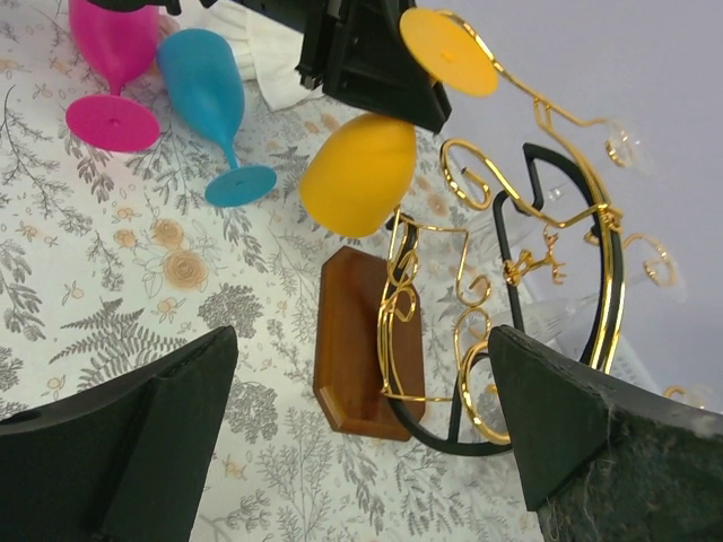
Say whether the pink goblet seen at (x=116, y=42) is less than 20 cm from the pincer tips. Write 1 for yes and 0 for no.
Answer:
0
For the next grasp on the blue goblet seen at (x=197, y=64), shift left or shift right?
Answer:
left
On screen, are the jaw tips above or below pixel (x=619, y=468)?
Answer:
above
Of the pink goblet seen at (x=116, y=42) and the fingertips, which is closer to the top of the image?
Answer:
the pink goblet seen at (x=116, y=42)
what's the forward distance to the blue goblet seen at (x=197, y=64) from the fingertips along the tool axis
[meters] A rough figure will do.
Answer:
0.36 m
